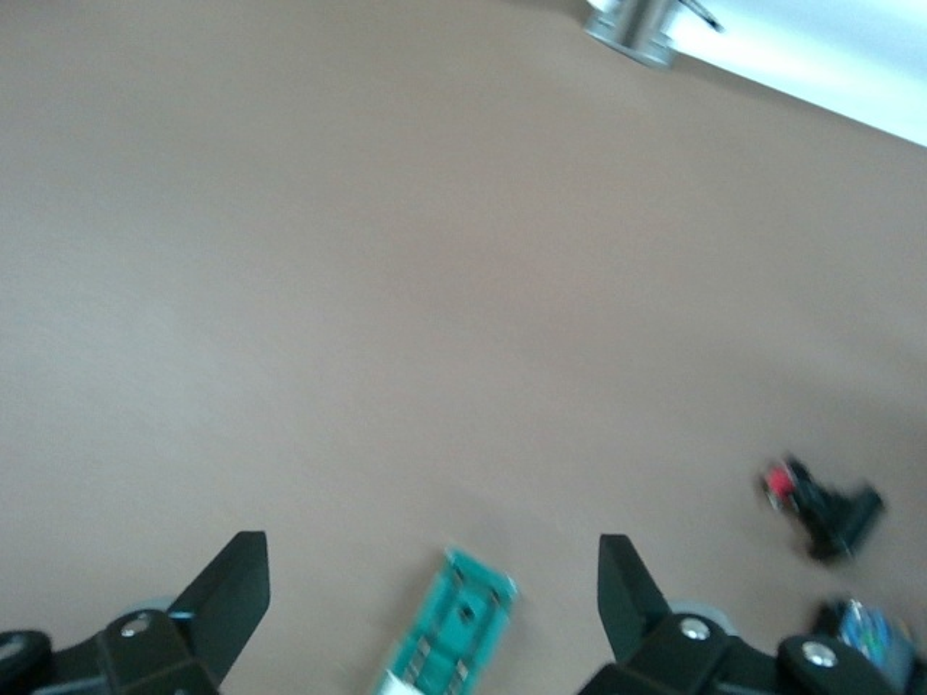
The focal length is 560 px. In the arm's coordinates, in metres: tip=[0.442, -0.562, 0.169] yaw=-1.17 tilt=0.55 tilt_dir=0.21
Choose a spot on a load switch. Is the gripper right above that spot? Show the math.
Load switch: pixel (456, 630)
Where the gripper would land: (417, 595)
Error right in the image ≈ 0.019 m
Error up in the image ≈ -0.019 m
Image right, in the arm's axes = (cos(yaw), sin(yaw)) = (cos(-1.17), sin(-1.17)) = (0.390, -0.921)
Image up, in the arm's axes = (-sin(yaw), cos(yaw)) = (0.921, 0.390)
Move = error right · image right + error up · image up = 0.019 · (0.390, -0.921) + (-0.019) · (0.921, 0.390) = (-0.010, -0.025) m
Goal = tip + move = (0.442, -0.562) + (-0.010, -0.025) = (0.432, -0.587) m
Distance to move = √((-0.010)² + (-0.025)²) = 0.027 m
Lined up (within 0.02 m)? 0.027 ≥ 0.02, so no
